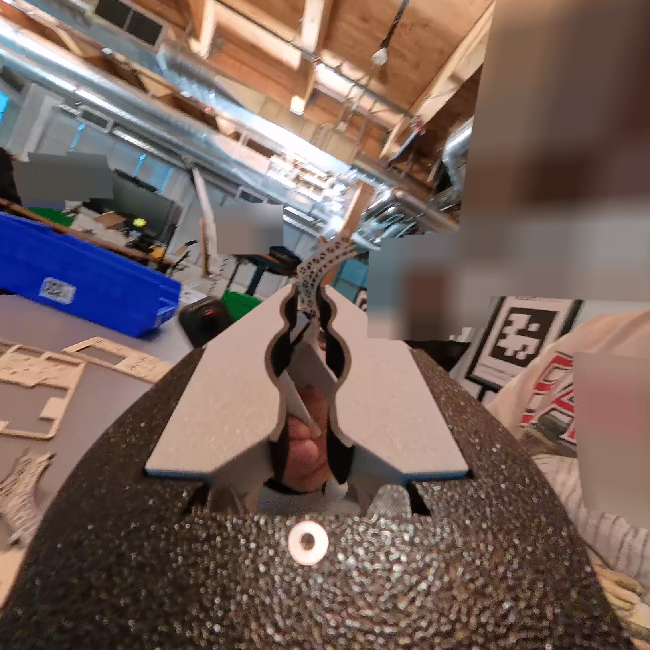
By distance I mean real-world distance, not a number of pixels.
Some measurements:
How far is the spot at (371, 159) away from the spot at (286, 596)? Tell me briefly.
About 4.347 m.
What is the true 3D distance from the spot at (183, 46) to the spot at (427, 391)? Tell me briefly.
About 4.469 m.
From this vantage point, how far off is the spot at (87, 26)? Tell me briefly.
Estimated at 3.085 m.
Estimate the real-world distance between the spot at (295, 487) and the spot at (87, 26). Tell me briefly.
4.845 m or so.
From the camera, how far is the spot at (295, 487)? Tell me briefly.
0.223 m.
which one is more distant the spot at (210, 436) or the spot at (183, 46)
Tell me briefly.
the spot at (183, 46)
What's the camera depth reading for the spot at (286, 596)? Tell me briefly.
About 0.045 m from the camera.
